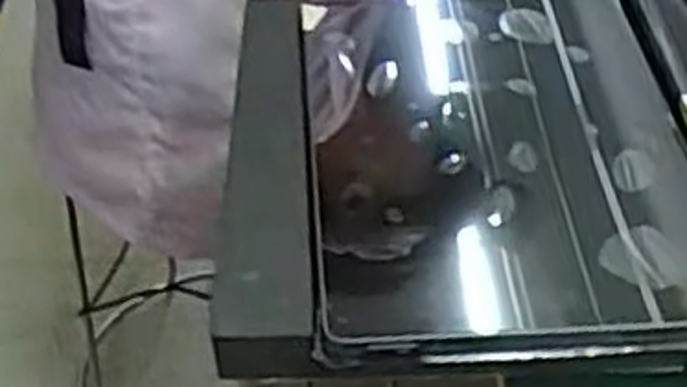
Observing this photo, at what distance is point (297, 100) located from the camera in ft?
1.92

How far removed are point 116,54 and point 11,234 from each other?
2.973ft

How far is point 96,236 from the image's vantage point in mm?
1659

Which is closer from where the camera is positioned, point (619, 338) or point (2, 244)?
point (619, 338)

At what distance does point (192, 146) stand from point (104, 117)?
9.1 centimetres

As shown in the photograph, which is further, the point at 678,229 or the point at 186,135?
the point at 186,135

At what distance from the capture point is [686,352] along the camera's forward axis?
44.0 centimetres

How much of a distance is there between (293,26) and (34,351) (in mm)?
993

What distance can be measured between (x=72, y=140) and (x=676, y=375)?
2.185 feet

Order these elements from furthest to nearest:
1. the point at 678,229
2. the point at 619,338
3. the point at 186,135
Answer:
the point at 186,135 > the point at 678,229 > the point at 619,338

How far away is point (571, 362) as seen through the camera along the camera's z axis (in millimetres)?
440

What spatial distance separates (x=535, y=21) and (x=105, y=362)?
1026mm

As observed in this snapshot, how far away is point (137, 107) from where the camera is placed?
0.95 m

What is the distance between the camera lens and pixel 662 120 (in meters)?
0.54

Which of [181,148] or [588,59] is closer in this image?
[588,59]

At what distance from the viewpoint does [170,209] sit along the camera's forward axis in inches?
38.74

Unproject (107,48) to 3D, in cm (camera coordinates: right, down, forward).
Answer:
(-18.7, -11.4, 94.8)

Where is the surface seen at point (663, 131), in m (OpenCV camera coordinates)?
(0.146, -0.028, 0.537)

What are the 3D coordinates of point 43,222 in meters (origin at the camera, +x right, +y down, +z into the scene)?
(-0.450, 0.043, 1.785)

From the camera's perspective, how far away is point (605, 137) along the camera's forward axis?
0.54 meters

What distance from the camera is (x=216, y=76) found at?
2.986 ft

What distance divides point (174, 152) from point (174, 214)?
0.06 metres

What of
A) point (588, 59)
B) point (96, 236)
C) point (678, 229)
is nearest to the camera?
point (678, 229)
